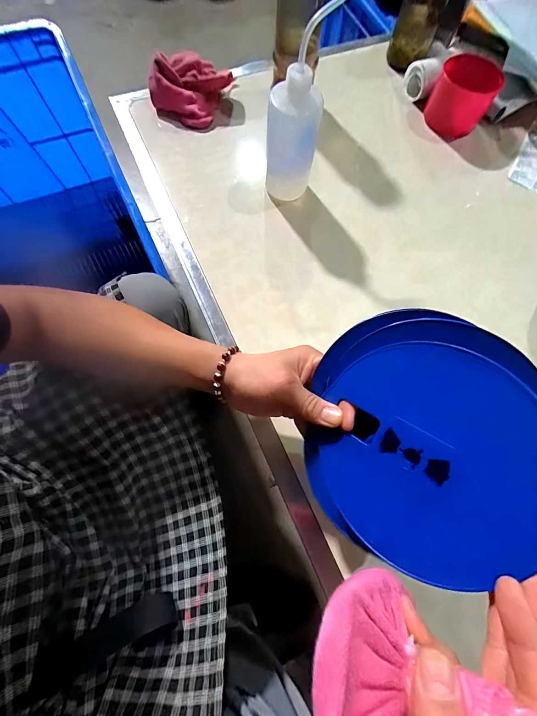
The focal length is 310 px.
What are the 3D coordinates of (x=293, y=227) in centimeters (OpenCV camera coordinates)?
(4.1, -20.8, 49.6)

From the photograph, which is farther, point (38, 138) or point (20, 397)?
point (38, 138)

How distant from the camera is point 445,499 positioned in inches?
8.67

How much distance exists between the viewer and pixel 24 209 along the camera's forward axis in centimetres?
95.0

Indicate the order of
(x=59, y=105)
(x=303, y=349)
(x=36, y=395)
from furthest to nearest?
(x=59, y=105) > (x=36, y=395) > (x=303, y=349)

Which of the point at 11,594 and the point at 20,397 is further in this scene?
the point at 20,397

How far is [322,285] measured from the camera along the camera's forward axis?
0.461 metres

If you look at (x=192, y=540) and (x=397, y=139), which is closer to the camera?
(x=192, y=540)

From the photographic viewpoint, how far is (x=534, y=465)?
0.191 metres

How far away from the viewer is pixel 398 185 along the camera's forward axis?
1.733 feet

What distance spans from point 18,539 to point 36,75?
0.891m

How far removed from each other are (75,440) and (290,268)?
14.51 inches

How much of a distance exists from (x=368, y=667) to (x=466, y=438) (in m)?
0.147

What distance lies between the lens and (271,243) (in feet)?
1.611

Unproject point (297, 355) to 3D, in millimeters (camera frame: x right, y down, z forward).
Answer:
(28, -3, 304)

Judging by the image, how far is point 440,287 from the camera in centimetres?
46.9

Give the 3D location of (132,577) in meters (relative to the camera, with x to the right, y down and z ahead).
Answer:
(-0.176, 0.284, 0.403)

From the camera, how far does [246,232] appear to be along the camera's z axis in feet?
1.625

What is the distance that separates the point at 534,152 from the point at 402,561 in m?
0.738

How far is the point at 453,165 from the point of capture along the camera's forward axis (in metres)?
0.570

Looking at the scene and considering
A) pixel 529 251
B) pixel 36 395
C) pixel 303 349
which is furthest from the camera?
pixel 529 251

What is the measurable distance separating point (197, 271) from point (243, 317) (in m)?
0.105

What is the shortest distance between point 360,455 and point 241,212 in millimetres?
420
